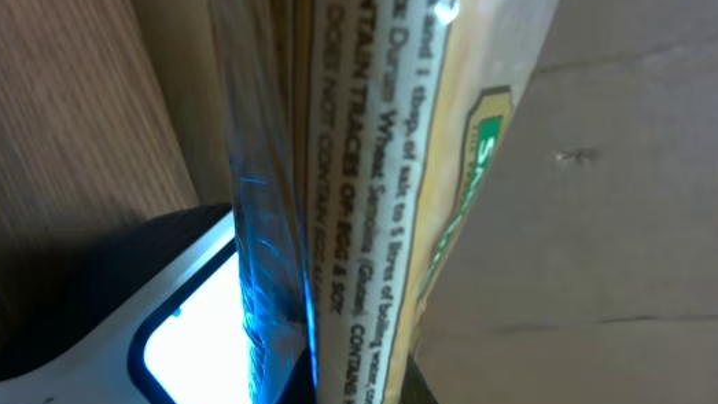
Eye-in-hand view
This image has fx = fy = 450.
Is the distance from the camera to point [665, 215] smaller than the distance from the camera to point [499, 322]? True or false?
true
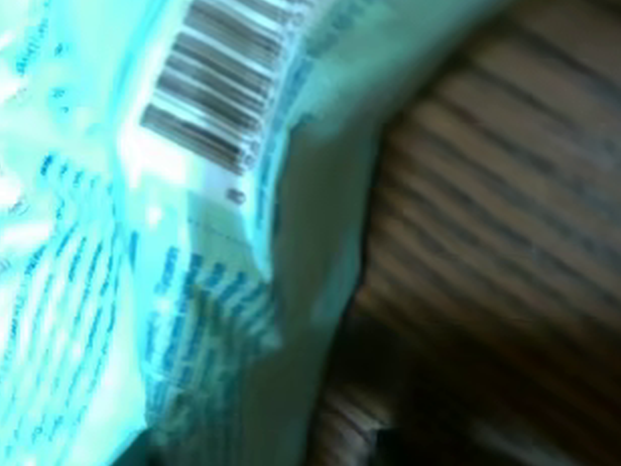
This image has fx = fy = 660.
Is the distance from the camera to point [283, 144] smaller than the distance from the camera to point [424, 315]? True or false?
true
